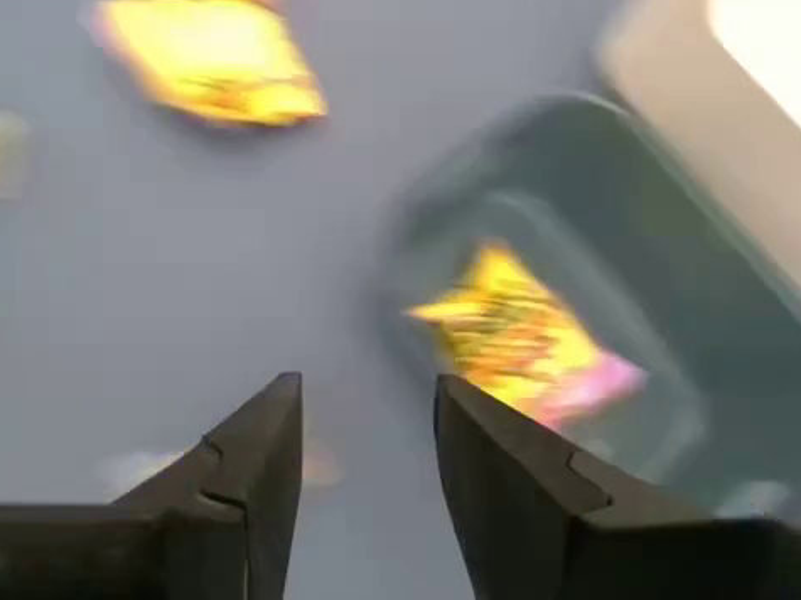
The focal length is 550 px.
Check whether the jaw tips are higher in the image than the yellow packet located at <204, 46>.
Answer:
no
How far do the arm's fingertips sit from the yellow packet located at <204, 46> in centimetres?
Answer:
17.1
